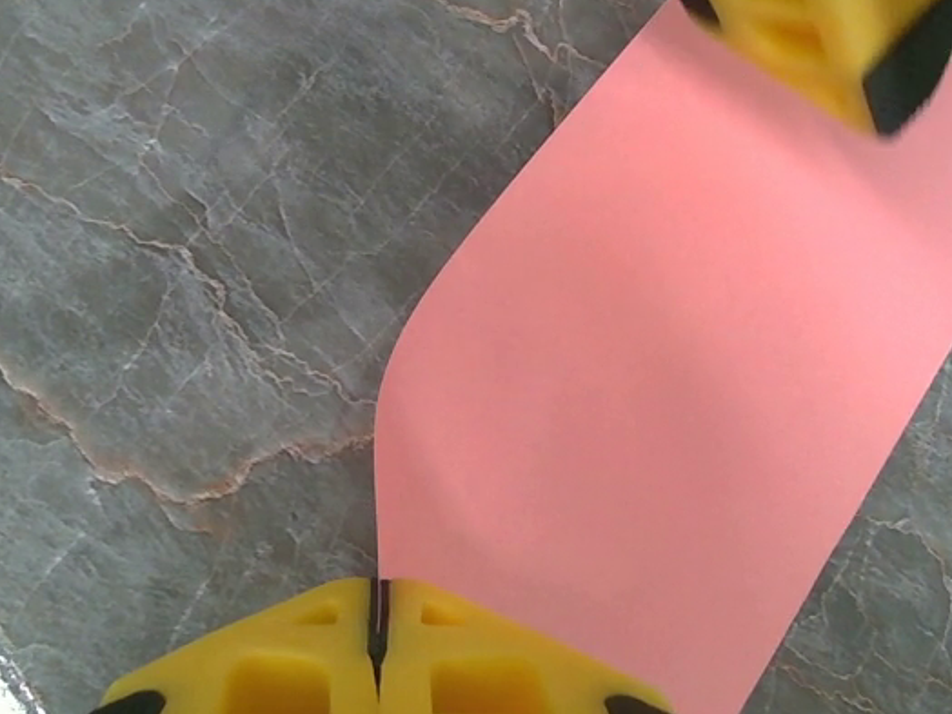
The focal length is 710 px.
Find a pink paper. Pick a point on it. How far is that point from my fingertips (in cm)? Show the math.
Where the fingertips would meet: at (388, 615), depth ≈ 9.3 cm
Pink paper: at (654, 386), depth ≈ 14.2 cm
Ahead = object depth − fingertip depth = 14.2 − 9.3 = 4.9 cm
Right of the fingertips ≈ 5.4 cm
Down from the fingertips ≈ -2.8 cm
Distance = √(ahead² + right² + down²) = √(4.9² + 5.4² + (-2.8)²) = 7.8 cm
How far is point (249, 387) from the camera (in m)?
0.13
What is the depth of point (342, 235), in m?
0.14
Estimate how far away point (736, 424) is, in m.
0.14
